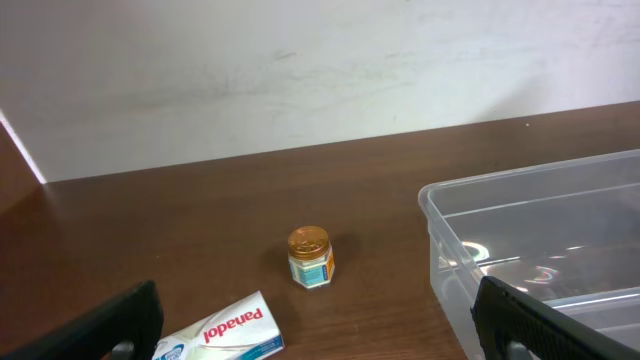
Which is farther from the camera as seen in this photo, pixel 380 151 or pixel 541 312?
pixel 380 151

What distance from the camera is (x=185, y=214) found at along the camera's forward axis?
483mm

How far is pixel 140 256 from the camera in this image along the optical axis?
409 millimetres

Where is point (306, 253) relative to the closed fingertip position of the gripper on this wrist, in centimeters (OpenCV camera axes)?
(-1.2, 3.4, 20.8)

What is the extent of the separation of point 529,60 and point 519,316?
658 mm

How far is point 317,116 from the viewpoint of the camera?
2.034 ft

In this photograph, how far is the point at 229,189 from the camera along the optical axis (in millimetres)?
534

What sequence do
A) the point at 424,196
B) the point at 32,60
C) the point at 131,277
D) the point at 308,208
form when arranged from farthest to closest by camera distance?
the point at 32,60 → the point at 308,208 → the point at 131,277 → the point at 424,196

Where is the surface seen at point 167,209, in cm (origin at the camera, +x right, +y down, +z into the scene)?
(-23.7, 4.4, 50.2)

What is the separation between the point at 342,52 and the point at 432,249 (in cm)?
41.3

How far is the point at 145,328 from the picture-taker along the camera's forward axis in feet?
0.284

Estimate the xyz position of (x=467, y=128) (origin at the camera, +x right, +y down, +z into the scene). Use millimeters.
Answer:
(279, -100, 613)

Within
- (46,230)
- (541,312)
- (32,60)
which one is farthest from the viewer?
(32,60)

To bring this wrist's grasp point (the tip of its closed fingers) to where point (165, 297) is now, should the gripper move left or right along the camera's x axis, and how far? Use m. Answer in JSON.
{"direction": "left", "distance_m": 0.163}

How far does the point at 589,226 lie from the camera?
29.8 cm

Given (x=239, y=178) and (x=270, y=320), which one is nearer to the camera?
(x=270, y=320)

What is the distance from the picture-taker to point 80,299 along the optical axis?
35.6cm

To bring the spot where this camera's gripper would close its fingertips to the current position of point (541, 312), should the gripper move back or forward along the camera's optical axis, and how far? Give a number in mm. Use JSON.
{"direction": "back", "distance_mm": 25}

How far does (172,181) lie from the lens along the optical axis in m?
0.587

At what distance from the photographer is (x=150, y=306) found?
0.294 feet

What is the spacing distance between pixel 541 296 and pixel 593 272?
0.197 ft

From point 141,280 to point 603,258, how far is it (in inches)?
18.78

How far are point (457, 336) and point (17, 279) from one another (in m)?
0.510

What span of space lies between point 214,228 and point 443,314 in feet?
0.993

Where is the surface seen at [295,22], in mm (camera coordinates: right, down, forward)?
(-41, -267, 544)

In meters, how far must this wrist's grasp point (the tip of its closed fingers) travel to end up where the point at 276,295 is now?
0.244

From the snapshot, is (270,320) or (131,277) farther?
(131,277)
